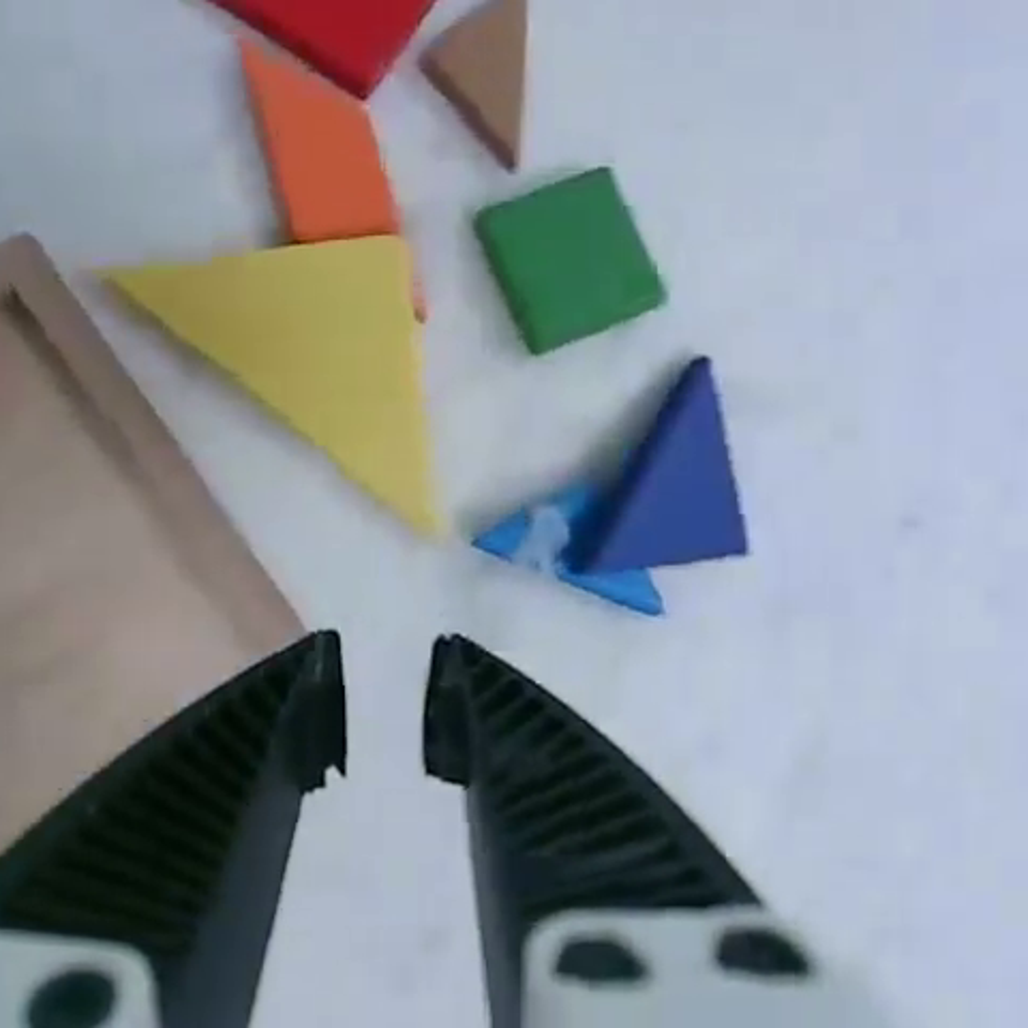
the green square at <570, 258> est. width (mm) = 35
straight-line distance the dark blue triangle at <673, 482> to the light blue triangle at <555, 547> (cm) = 3
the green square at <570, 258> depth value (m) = 0.22
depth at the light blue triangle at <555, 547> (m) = 0.22
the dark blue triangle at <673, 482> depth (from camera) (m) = 0.22
